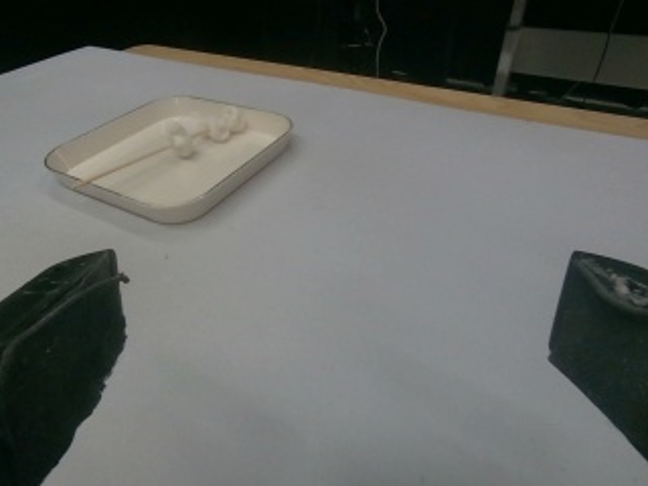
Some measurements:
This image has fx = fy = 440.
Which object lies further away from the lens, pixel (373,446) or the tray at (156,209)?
the tray at (156,209)
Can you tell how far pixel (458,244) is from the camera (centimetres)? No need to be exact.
26 cm
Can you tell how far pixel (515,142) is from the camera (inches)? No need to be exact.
14 in
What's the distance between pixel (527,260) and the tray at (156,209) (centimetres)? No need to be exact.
22 cm
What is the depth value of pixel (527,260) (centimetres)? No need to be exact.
25 cm
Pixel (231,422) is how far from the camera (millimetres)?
176 mm
